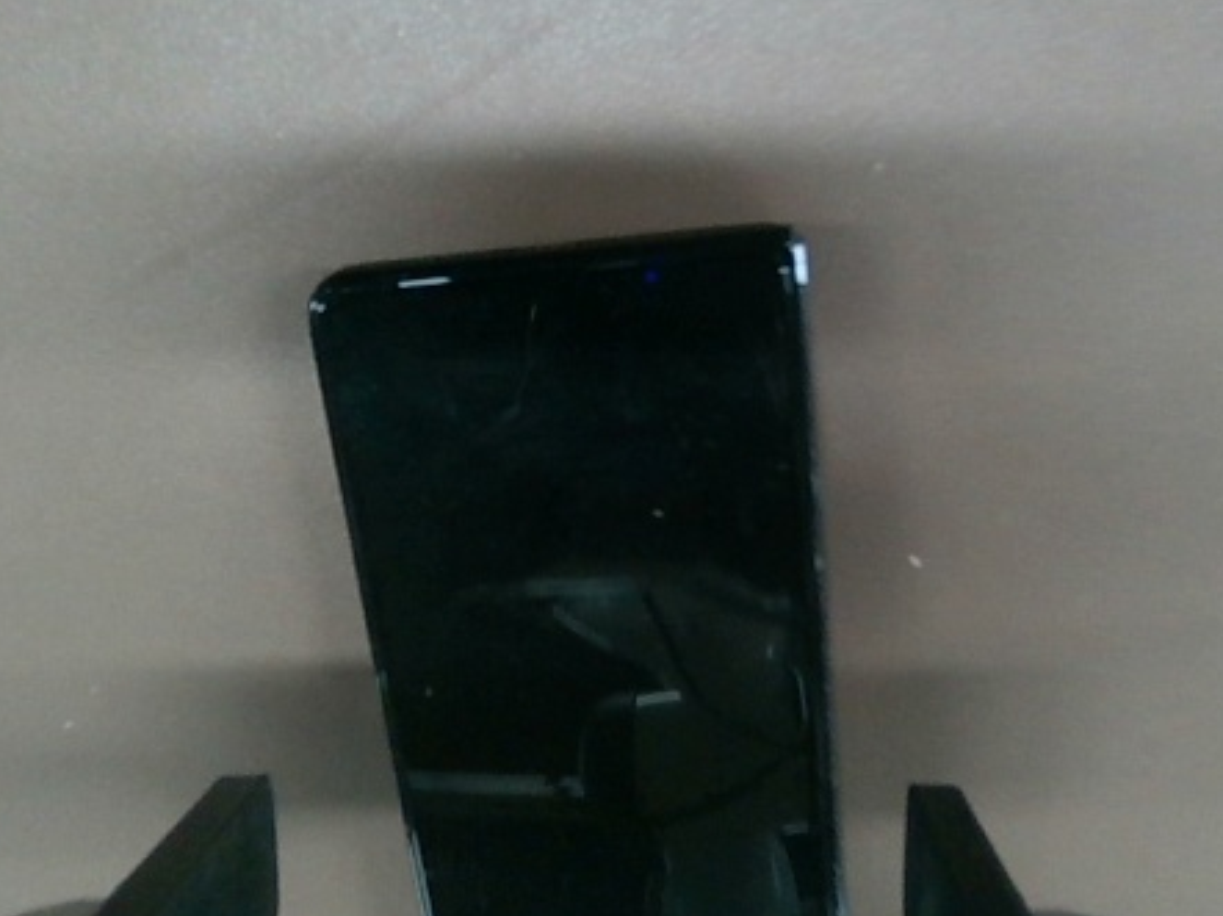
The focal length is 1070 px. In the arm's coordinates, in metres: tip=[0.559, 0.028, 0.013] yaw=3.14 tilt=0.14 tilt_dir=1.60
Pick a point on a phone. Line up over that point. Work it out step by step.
Phone: at (571, 554)
Where the gripper would land: (601, 796)
Error right in the image ≈ -0.003 m
Error up in the image ≈ 0.040 m
Image right, in the arm's axes = (cos(yaw), sin(yaw)) = (cos(3.14), sin(3.14)) = (-1.000, 0.002)
Image up, in the arm's axes = (-sin(yaw), cos(yaw)) = (-0.002, -1.000)
Move = error right · image right + error up · image up = -0.003 · (-1.000, 0.002) + 0.040 · (-0.002, -1.000) = (0.003, -0.040) m
Goal = tip + move = (0.559, 0.028) + (0.003, -0.040) = (0.562, -0.012) m
Length of the move = √(0.003² + (-0.040)²) = 0.040 m
Lined up to begin with (within 0.02 m)? 0.040 ≥ 0.02, so no
